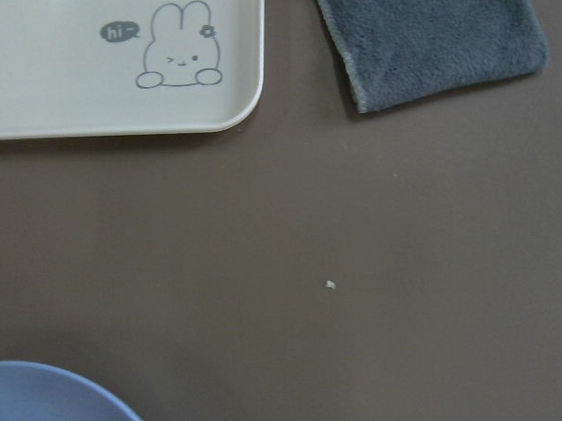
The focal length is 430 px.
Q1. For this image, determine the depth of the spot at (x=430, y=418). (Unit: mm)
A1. The spot at (x=430, y=418) sits about 250 mm away.

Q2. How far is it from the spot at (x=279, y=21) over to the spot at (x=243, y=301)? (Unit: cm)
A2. About 19.1 cm.

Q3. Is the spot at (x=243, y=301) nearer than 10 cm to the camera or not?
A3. Nope.

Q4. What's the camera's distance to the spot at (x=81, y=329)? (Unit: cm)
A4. About 27.8 cm from the camera.

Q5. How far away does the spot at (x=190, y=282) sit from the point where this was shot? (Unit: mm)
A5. About 276 mm.

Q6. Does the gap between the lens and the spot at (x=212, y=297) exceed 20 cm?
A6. Yep.

